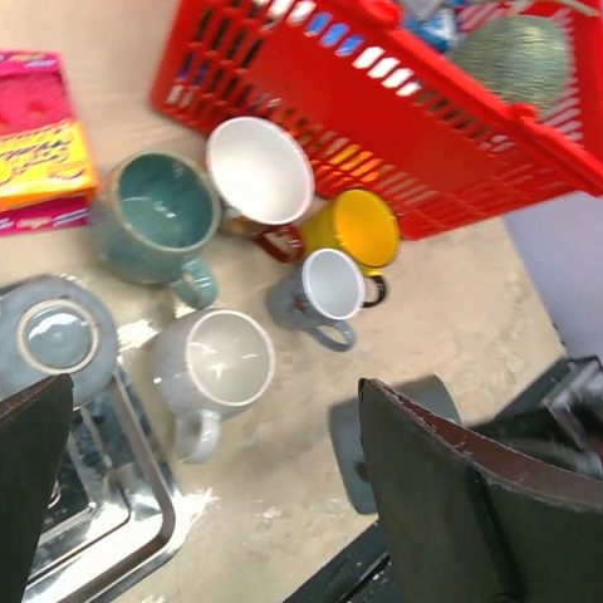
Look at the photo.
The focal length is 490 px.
To keep a tool well away from the yellow mug at pixel (356,225), on which side of the handle at pixel (197,427) should it wait, right or left in the image? Answer: left
Which sits closer to the frame's right border: the handle at pixel (197,427) or the yellow mug at pixel (356,225)? Answer: the yellow mug
Zoomed in at the top of this image and scrolling down, which of the yellow mug at pixel (356,225) or the handle at pixel (197,427) comes into view first? Answer: the yellow mug
